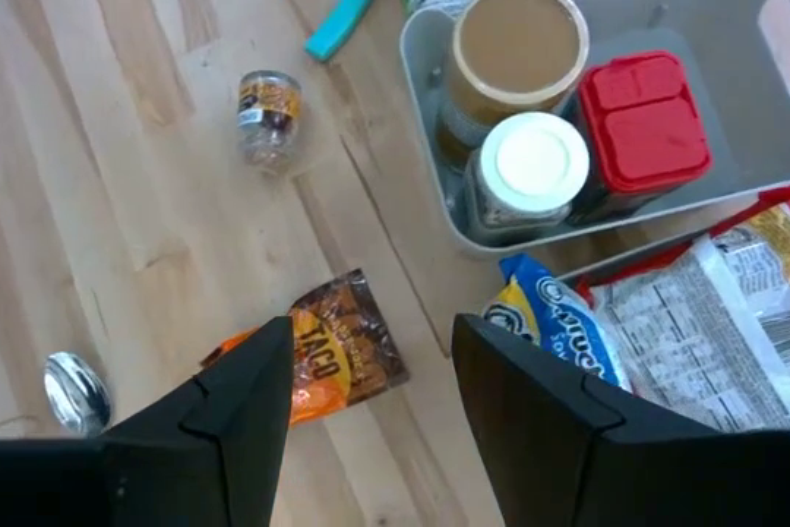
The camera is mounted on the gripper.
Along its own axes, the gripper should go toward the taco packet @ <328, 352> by 2 cm left and 11 cm down.
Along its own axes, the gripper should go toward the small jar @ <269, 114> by 5 cm left and 4 cm up.
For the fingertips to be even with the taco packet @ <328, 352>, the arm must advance 17 cm.
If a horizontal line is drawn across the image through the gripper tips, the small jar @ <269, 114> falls above it.
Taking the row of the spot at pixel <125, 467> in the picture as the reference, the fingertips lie above it.
